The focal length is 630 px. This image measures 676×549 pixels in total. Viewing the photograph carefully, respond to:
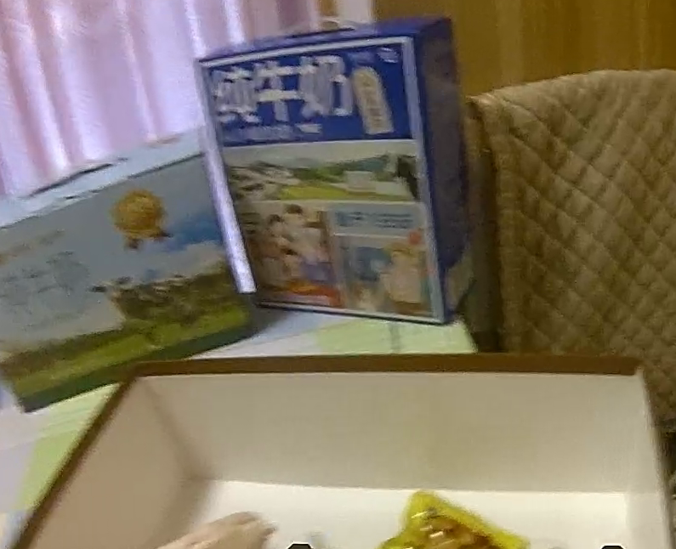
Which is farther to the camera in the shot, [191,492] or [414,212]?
[414,212]

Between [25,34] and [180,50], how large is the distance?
39.6 centimetres

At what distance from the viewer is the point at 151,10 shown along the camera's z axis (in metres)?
1.365

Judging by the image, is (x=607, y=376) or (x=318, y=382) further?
(x=318, y=382)

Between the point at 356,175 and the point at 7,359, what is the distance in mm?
397

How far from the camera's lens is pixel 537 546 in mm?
365

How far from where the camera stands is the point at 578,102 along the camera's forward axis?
632 mm

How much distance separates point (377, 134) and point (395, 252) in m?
0.115

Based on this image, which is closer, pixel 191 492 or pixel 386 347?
pixel 191 492

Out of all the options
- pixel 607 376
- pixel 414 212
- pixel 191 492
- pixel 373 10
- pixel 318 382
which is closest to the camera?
pixel 607 376

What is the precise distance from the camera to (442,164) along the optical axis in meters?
0.555

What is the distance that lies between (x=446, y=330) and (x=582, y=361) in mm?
257

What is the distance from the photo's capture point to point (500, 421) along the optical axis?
1.244ft

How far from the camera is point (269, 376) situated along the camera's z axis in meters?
0.410

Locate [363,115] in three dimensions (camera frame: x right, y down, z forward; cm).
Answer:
(1.8, -13.7, 53.5)

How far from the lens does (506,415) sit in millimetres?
376

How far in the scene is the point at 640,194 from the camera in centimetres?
66.3

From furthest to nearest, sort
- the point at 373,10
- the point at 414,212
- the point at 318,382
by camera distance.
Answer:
the point at 373,10 → the point at 414,212 → the point at 318,382

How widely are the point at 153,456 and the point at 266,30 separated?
1147 mm

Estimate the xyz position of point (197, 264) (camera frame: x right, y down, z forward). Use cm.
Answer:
(-13.5, -1.3, 60.8)

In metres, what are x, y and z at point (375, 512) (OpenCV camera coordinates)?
(0.024, 0.165, 0.421)

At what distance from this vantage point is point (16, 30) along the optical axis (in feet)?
4.322

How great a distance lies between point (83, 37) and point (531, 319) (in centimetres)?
124.1
